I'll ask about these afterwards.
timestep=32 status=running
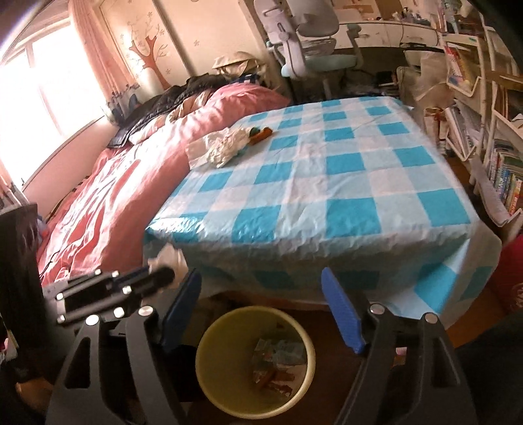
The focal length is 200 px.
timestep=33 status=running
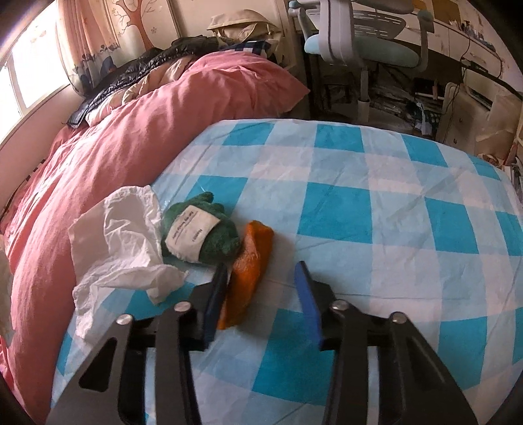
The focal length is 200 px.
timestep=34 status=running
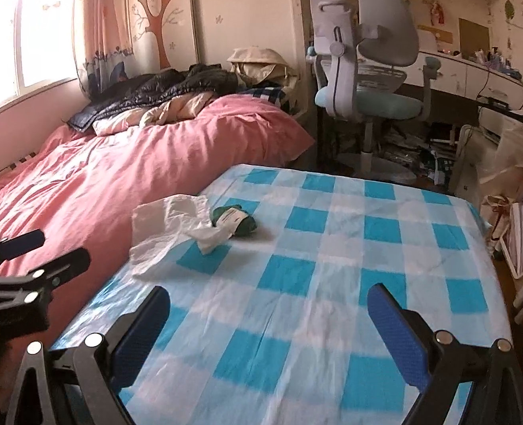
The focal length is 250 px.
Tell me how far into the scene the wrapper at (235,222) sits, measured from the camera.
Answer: approx. 32.8 centimeters
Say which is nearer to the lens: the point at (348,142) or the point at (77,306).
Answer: the point at (77,306)
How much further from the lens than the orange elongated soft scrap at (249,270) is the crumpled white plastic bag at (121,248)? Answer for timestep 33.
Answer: approx. 3.1 centimeters
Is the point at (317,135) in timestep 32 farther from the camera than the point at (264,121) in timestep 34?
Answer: no
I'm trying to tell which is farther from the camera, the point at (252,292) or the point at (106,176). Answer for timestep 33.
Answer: the point at (106,176)
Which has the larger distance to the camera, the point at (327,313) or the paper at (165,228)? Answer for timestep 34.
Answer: the paper at (165,228)
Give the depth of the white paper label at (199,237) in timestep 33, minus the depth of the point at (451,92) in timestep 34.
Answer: -69.4 centimeters
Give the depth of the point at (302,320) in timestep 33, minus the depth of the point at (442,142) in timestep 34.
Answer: -108.9 centimeters
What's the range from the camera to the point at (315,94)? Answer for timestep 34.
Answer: approx. 117.1 centimeters
